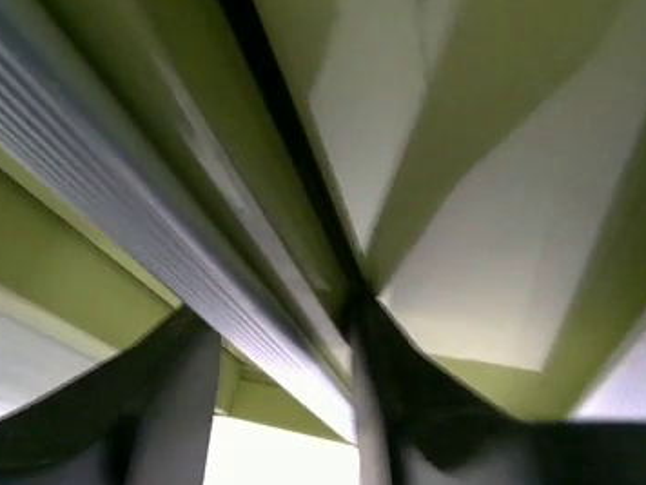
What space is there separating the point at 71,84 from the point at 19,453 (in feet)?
0.115

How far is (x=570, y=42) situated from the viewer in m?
0.067

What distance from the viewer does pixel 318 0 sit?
0.227 feet

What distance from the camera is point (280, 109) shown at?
89mm

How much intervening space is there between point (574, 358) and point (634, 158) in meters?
0.069

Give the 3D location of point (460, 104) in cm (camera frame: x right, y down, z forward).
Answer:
(1.5, -1.5, 7.9)

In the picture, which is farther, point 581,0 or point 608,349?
point 608,349

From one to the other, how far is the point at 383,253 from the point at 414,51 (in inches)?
2.00

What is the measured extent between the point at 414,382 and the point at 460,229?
0.024m

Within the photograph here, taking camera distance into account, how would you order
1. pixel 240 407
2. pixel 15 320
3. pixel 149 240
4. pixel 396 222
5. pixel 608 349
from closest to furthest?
pixel 149 240 < pixel 396 222 < pixel 608 349 < pixel 15 320 < pixel 240 407

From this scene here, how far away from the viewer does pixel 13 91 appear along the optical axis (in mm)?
60

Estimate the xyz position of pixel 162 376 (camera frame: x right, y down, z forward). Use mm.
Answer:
(-24, 20, 107)

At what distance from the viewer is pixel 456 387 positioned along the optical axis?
0.303ft

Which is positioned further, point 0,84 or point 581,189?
point 581,189

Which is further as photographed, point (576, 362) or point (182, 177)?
point (576, 362)

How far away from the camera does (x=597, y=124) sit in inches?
3.05

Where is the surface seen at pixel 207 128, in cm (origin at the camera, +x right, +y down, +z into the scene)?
(-1.1, -1.1, 7.0)

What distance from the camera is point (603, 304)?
115 millimetres

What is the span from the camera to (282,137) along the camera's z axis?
0.092 m

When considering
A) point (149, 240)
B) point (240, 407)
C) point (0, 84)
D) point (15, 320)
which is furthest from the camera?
point (240, 407)

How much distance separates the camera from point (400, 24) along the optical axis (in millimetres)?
70

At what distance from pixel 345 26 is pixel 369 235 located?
47 millimetres
